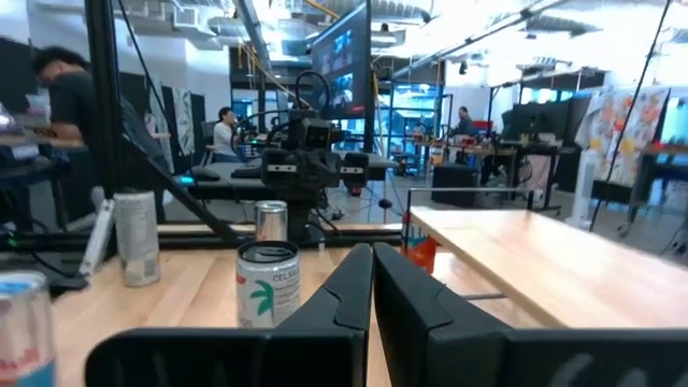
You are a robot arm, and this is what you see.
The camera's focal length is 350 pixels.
Compute the displacement from the fingertips to the silver can @ (269, 273) in the end-effector frame. In millimetres, please. Count right and down and forward as positive.

-71, +104, +151

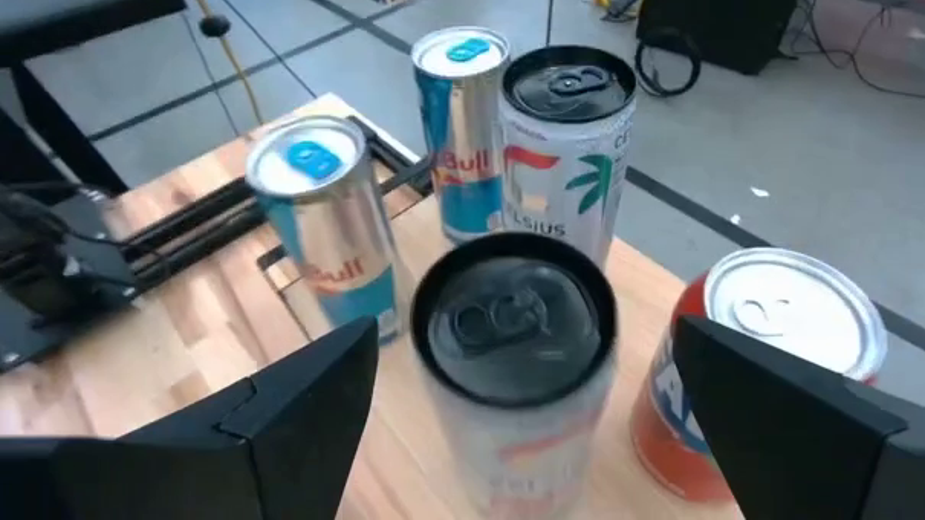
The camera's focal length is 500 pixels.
Compute the displacement from the fingertips to the blue can @ (311, 178) in the end-effector frame. In millimetres, please. Positive means right and down and forward.

-83, -11, +106

